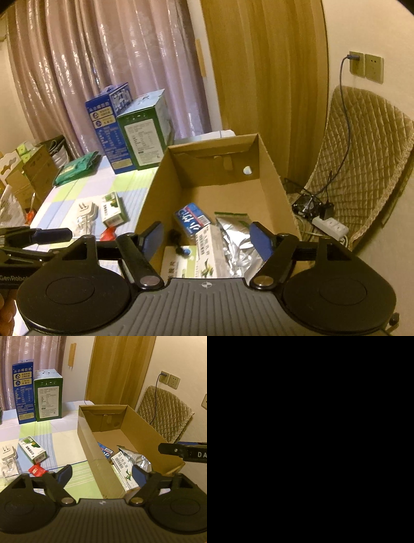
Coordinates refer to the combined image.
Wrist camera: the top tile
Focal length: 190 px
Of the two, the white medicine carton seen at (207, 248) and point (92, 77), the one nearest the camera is the white medicine carton seen at (207, 248).
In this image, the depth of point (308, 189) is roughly 836 millimeters.
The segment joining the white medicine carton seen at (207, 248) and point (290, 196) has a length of 690 millimeters.
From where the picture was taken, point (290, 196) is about 863 millimeters away.
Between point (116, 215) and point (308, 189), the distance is 814 millimeters.
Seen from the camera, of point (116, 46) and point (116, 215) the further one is point (116, 46).
